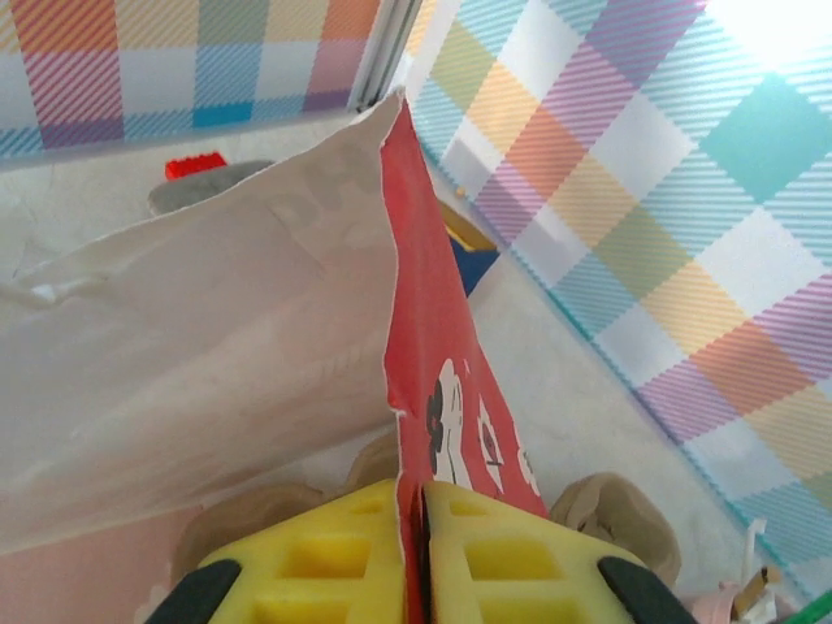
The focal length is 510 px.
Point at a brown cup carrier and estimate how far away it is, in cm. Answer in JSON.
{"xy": [602, 506], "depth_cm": 47.2}
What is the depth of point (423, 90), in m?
0.766
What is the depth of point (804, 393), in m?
0.537
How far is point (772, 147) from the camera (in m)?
0.480
